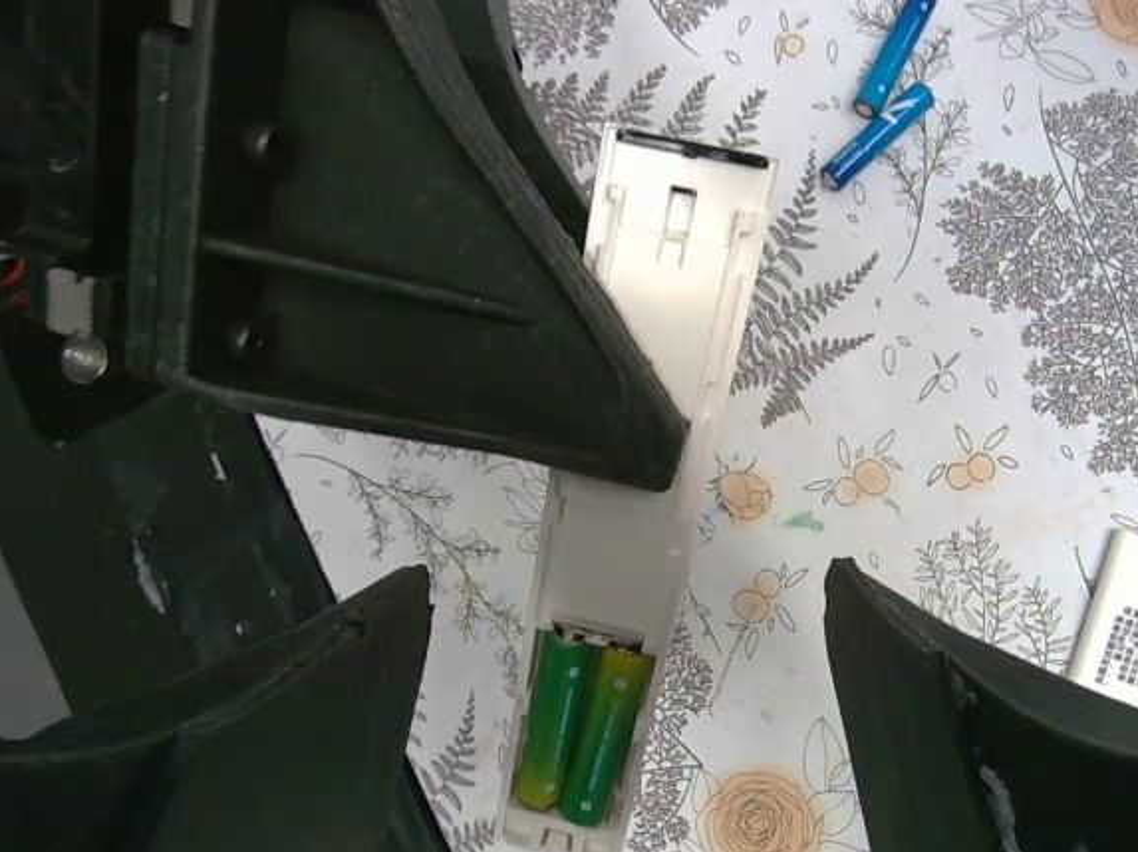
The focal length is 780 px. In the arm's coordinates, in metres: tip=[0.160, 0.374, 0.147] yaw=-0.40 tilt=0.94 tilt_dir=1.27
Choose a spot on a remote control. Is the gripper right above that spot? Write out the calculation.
Remote control: pixel (670, 279)
Going straight down, the gripper lands at: (627, 585)
Offset right in the picture ≈ 0.011 m
Offset up in the picture ≈ 0.051 m
Picture right, in the arm's axes = (cos(yaw), sin(yaw)) = (cos(-0.40), sin(-0.40)) = (0.921, -0.389)
Picture up, in the arm's axes = (-sin(yaw), cos(yaw)) = (0.389, 0.921)
Move = offset right · picture right + offset up · picture up = 0.011 · (0.921, -0.389) + 0.051 · (0.389, 0.921) = (0.030, 0.043) m
Target = tip + move = (0.160, 0.374) + (0.030, 0.043) = (0.190, 0.417) m
Length of the move = √(0.030² + 0.043²) = 0.052 m
Lined up (within 0.02 m)? 0.052 ≥ 0.02, so no
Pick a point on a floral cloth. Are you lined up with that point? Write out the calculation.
Floral cloth: pixel (1071, 300)
Going straight down, the gripper lands at: (627, 585)
Offset right in the picture ≈ 0.132 m
Offset up in the picture ≈ 0.087 m
Picture right, in the arm's axes = (cos(yaw), sin(yaw)) = (cos(-0.40), sin(-0.40)) = (0.921, -0.389)
Picture up, in the arm's axes = (-sin(yaw), cos(yaw)) = (0.389, 0.921)
Move = offset right · picture right + offset up · picture up = 0.132 · (0.921, -0.389) + 0.087 · (0.389, 0.921) = (0.155, 0.029) m
Target = tip + move = (0.160, 0.374) + (0.155, 0.029) = (0.315, 0.403) m
Length of the move = √(0.155² + 0.029²) = 0.158 m
Lined up (within 0.02 m)? 0.158 ≥ 0.02, so no
